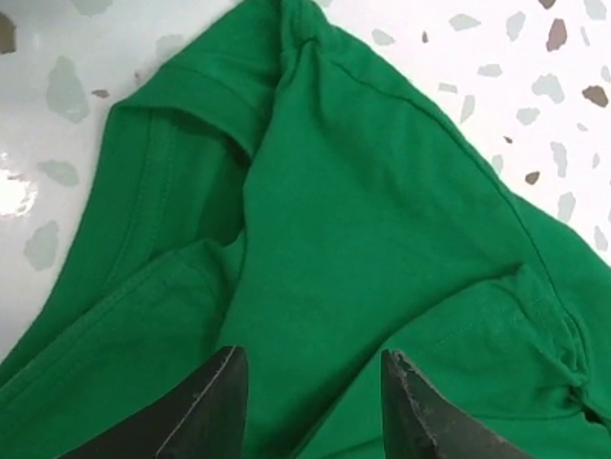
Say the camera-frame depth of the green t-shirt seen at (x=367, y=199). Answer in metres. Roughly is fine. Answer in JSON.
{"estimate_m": 0.25}
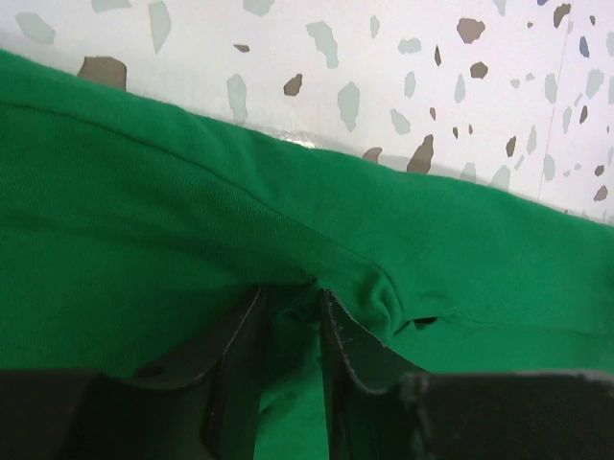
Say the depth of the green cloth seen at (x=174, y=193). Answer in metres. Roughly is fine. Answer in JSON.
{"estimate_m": 0.12}
